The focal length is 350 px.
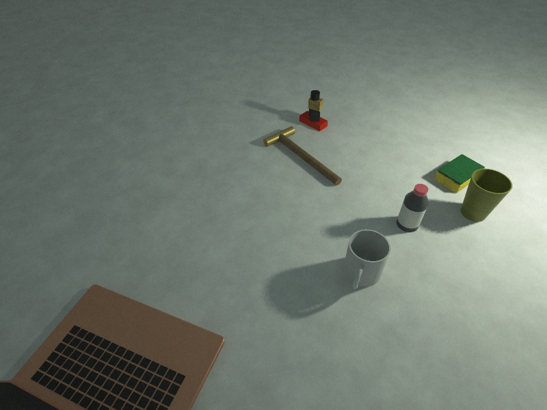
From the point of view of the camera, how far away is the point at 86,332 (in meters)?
0.71

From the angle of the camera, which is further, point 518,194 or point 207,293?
point 518,194

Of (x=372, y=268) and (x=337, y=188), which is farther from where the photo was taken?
(x=337, y=188)

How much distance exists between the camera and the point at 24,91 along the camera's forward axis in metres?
1.41

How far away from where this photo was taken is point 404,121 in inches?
47.74

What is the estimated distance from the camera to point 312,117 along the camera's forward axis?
1167 millimetres

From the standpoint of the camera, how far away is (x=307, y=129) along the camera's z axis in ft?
3.91

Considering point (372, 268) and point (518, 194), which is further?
point (518, 194)

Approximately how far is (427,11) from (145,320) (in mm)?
2067

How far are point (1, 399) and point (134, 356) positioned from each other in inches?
7.96

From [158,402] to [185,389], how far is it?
4.9 cm

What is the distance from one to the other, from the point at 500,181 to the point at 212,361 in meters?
0.78

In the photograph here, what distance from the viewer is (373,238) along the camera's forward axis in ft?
2.56

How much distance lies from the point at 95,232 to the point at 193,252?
26.8cm

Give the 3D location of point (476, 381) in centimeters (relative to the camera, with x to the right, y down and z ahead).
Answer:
(36.8, 32.1, 64.4)

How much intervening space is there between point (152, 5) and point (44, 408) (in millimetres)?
2135

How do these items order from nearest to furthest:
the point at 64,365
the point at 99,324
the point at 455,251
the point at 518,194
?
the point at 64,365 < the point at 99,324 < the point at 455,251 < the point at 518,194

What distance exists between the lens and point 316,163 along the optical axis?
3.386ft

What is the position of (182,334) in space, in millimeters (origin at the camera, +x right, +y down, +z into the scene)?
(-181, 257, 703)

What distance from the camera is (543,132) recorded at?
1.15m

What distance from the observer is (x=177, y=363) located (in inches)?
26.21

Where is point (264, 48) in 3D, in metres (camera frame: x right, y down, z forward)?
(-0.043, -0.720, 1.634)

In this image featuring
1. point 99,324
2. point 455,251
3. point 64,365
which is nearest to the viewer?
point 64,365
